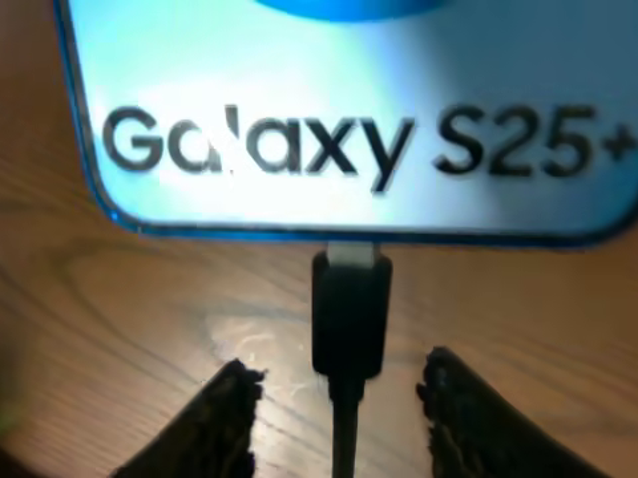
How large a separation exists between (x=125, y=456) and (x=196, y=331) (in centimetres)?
10.6

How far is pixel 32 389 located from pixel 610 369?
39.6 cm

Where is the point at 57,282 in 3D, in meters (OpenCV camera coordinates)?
(-0.190, 0.031, 0.315)

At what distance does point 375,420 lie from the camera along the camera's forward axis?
0.281 metres

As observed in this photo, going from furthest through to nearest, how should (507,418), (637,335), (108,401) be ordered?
(108,401)
(637,335)
(507,418)

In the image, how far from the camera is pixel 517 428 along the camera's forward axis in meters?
0.063

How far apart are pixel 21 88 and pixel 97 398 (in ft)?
0.770

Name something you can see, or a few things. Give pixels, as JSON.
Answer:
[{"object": "phone", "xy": [370, 133]}]

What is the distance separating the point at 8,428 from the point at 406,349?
29.8 cm

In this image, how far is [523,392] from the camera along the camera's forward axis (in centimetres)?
26.9

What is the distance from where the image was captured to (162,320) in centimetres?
30.4

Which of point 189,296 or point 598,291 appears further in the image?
point 189,296

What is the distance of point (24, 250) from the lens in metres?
0.319

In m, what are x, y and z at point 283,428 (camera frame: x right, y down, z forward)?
(-0.024, 0.128, 0.291)

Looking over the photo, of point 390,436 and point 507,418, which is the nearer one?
point 507,418

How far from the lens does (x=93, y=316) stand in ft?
1.022

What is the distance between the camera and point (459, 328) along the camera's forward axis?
274 millimetres

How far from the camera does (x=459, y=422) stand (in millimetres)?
77
